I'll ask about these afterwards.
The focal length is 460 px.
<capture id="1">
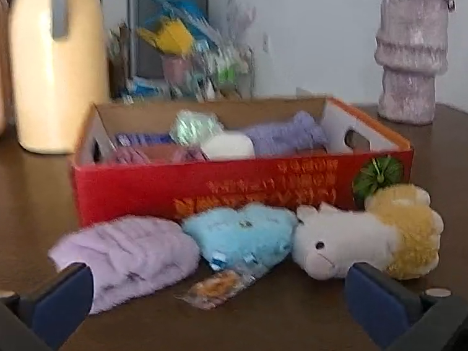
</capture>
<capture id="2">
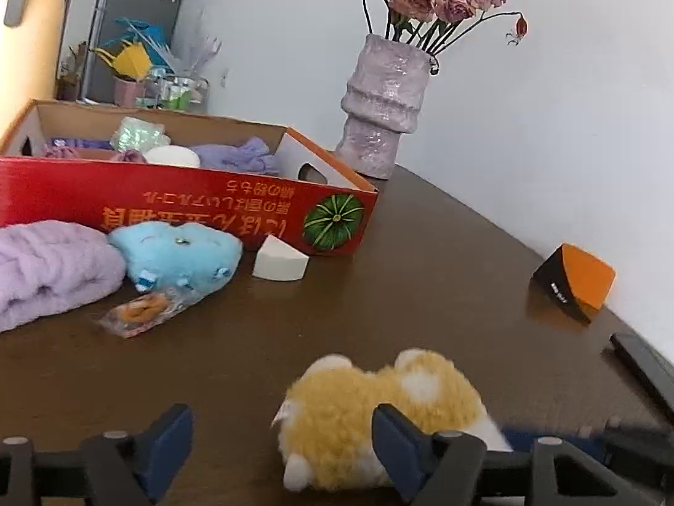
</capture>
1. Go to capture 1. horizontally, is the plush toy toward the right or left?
right
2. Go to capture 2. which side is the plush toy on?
left
